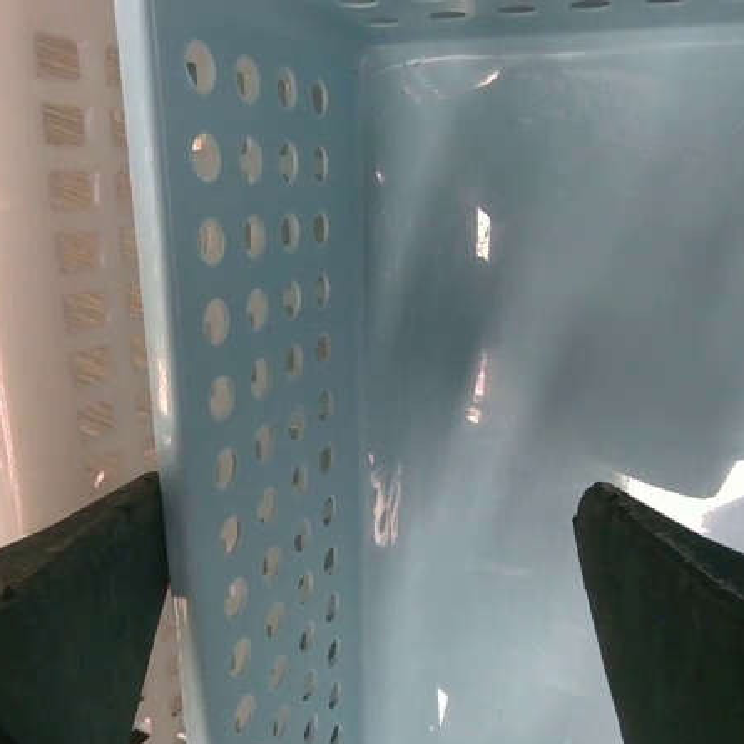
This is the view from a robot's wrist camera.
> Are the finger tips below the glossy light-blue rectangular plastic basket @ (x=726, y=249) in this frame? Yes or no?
Yes.
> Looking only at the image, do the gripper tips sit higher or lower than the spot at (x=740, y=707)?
Higher.
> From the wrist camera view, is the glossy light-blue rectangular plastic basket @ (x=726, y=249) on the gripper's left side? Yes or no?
No.
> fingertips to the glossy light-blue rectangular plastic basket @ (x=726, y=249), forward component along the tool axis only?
8.4 centimetres.
